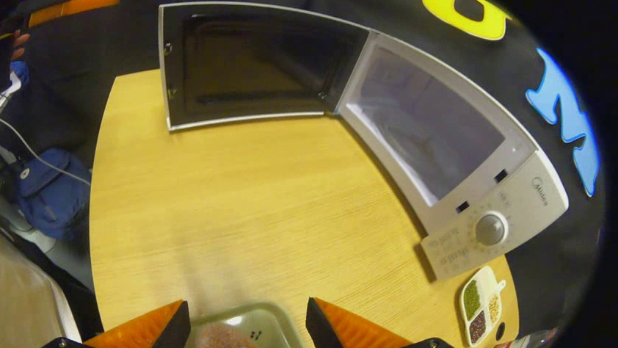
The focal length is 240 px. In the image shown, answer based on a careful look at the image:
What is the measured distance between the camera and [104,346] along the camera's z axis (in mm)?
45

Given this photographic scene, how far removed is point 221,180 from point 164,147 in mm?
117

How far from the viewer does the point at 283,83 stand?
397 millimetres

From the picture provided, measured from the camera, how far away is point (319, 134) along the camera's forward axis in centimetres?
44.4

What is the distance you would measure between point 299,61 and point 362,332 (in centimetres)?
41.7

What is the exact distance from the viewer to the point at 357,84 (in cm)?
43.5

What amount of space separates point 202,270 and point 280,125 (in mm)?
316

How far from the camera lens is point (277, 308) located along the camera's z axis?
19.9 centimetres

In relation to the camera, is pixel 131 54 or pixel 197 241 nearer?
pixel 197 241

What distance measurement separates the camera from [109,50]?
553 mm

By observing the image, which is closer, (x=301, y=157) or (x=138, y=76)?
(x=301, y=157)

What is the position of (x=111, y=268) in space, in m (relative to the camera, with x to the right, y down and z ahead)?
(-0.205, 0.110, 0.163)

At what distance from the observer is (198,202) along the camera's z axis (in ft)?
0.86

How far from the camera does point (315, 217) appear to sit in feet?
0.99

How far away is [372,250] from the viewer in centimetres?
29.7

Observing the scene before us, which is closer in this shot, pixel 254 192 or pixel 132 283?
pixel 132 283

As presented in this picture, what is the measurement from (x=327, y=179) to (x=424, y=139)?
0.19 metres

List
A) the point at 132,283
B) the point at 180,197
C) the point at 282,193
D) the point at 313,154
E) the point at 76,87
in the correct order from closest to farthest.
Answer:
the point at 132,283
the point at 180,197
the point at 282,193
the point at 313,154
the point at 76,87

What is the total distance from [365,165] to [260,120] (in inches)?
8.39

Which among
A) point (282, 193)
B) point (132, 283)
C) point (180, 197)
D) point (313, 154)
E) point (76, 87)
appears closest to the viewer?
point (132, 283)

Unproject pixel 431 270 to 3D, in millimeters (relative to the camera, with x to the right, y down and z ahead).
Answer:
(208, 158, 313)

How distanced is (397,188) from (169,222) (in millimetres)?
367

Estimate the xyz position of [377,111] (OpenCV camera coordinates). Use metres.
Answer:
(0.140, -0.139, 0.440)
